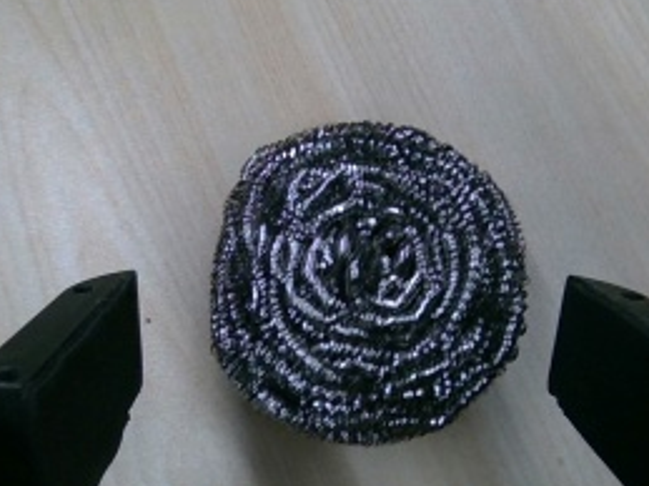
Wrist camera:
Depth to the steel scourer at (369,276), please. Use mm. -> About 92 mm from the camera.
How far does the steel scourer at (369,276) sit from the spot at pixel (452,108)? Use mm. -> Roughly 62 mm in a straight line.
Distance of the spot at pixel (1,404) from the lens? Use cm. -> The spot at pixel (1,404) sits about 5.9 cm away.
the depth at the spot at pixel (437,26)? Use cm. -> I'd estimate 13.8 cm.
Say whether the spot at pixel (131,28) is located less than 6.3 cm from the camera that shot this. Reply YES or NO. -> NO
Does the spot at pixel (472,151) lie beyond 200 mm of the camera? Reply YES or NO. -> NO
